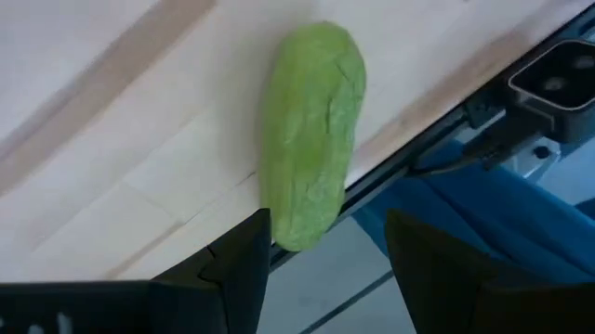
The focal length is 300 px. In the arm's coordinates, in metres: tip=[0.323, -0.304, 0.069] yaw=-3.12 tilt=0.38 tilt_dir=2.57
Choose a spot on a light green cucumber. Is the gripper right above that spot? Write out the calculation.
Light green cucumber: at (311, 139)
Going straight down, the gripper lands at: (296, 171)
Gap right in the image ≈ 0.007 m
Gap up in the image ≈ 0.016 m
Image right, in the arm's axes = (cos(yaw), sin(yaw)) = (cos(-3.12), sin(-3.12)) = (-1.000, -0.022)
Image up, in the arm's axes = (-sin(yaw), cos(yaw)) = (0.022, -1.000)
Move = gap right × image right + gap up × image up = 0.007 × (-1.000, -0.022) + 0.016 × (0.022, -1.000) = (-0.007, -0.016) m
Target = tip + move = (0.323, -0.304) + (-0.007, -0.016) = (0.316, -0.320) m
Distance to move = √((-0.007)² + (-0.016)²) = 0.017 m
Lined up (within 0.02 m)? 0.017 < 0.02, so yes
